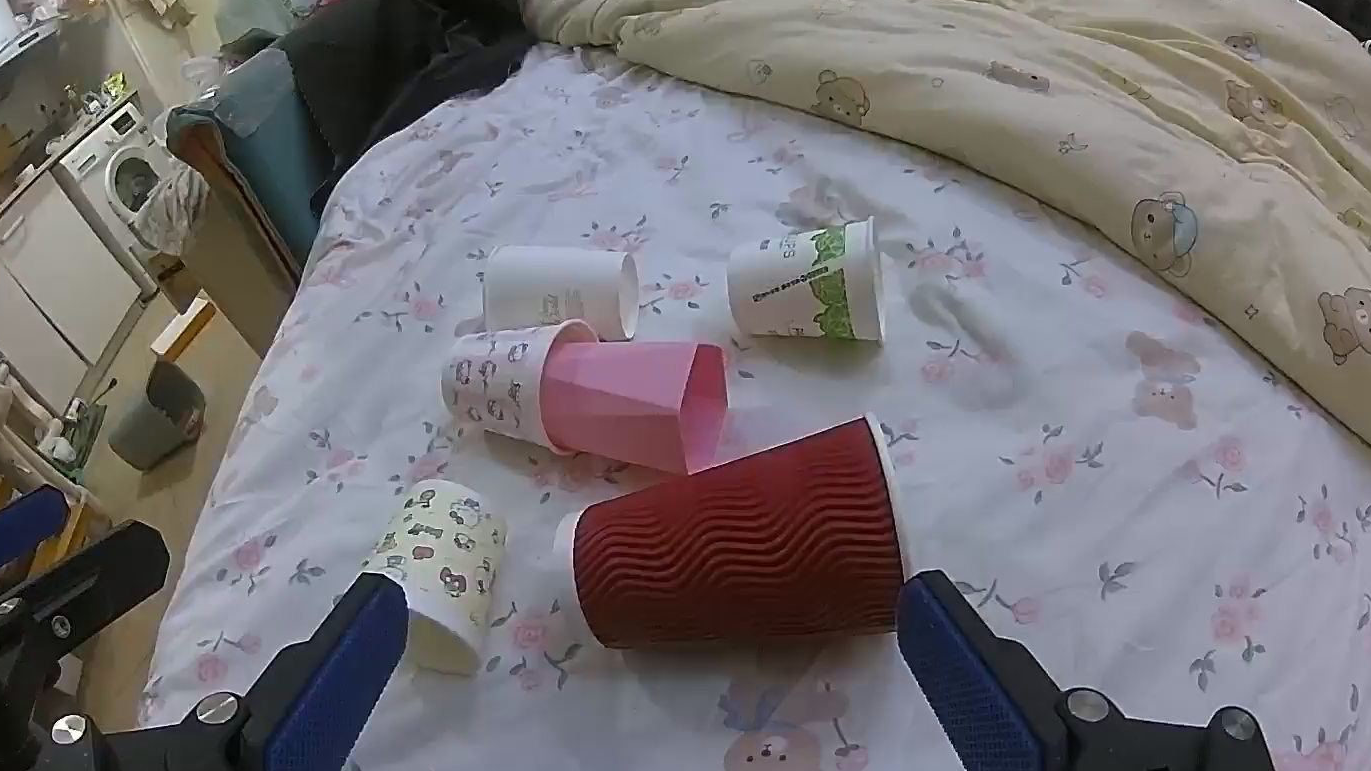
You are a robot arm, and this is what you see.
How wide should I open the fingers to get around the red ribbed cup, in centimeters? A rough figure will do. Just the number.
7
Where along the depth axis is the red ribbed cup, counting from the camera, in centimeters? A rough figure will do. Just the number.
20
